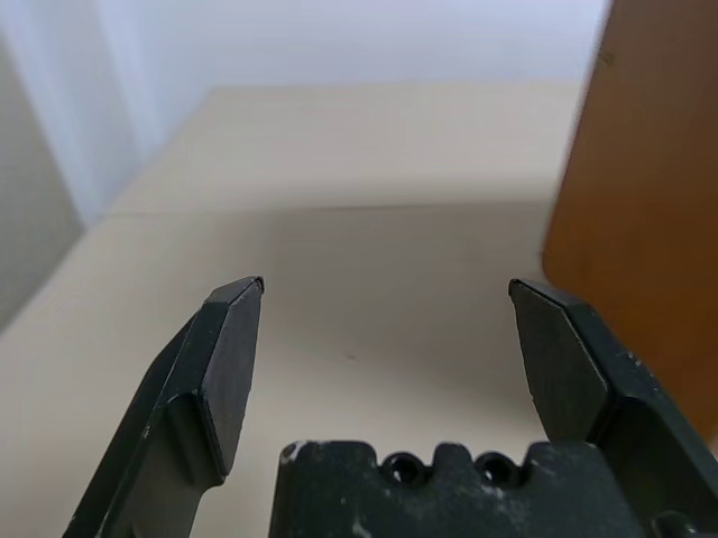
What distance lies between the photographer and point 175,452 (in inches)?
2.56

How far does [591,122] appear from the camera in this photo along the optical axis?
0.846ft

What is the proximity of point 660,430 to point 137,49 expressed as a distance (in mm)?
831

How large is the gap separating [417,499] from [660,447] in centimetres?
3.7

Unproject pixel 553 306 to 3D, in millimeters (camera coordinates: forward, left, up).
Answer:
(87, -38, -7)

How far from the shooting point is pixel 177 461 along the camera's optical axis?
66mm

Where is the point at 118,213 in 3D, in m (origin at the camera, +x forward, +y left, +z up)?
(0.387, 0.213, 0.050)

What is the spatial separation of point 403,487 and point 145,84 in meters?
0.824

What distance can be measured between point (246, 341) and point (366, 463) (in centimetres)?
4.1

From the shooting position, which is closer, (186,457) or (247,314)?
(186,457)

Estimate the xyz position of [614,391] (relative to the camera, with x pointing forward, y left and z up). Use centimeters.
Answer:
(6.8, -3.9, -1.9)

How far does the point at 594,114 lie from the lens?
25.5 centimetres

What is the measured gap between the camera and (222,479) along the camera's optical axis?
2.96 inches

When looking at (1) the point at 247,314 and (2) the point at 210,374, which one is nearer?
(2) the point at 210,374

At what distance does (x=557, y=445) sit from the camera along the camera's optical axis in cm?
6.2

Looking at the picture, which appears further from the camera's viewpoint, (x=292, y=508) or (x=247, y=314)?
(x=247, y=314)

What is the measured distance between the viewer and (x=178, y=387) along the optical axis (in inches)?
2.59

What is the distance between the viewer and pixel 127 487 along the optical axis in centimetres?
5.7

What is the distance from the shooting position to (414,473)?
0.064 m
